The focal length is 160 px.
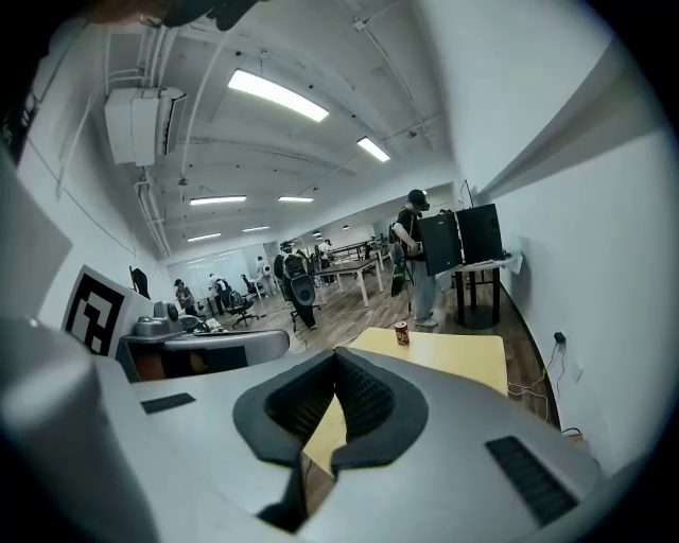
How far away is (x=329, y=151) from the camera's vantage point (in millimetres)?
3286

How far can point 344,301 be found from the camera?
3.364 metres

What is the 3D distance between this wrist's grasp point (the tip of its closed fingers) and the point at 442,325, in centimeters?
206.6

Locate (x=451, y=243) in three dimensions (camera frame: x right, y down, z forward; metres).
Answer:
(0.977, -0.205, 1.196)

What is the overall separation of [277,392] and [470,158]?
9.768ft

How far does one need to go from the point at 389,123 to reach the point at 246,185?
3.881 metres

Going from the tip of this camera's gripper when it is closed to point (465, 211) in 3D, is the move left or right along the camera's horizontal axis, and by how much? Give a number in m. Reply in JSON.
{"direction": "right", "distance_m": 1.103}

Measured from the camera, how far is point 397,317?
213.2cm

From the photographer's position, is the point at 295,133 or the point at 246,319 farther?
the point at 246,319

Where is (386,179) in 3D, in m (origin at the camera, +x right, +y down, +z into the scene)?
(1.457, -2.590, 4.279)

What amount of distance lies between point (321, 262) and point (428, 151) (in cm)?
438.8

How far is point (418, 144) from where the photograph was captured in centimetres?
316.3

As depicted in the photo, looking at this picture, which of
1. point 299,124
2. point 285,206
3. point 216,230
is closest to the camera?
point 299,124

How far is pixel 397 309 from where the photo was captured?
2.383 meters

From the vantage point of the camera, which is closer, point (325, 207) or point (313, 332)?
point (313, 332)

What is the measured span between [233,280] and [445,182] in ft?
23.874

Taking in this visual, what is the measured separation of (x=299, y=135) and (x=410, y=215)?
267.7 centimetres

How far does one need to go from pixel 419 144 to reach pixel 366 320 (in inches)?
168.95

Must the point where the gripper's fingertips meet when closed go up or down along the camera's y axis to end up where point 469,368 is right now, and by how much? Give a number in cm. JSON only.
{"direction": "down", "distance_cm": 26.0}

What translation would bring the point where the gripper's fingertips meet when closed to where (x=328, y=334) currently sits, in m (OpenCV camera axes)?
(-0.123, 0.921, 2.101)

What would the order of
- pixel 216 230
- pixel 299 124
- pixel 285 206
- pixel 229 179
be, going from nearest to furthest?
pixel 299 124
pixel 229 179
pixel 216 230
pixel 285 206

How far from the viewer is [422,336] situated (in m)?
0.604

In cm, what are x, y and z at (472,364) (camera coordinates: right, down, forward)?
(42.7, 30.7, 36.9)

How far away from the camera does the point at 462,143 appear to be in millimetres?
1750

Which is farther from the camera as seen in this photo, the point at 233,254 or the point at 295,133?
the point at 233,254

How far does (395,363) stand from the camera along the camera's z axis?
81 millimetres

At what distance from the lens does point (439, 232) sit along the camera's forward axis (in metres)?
1.169
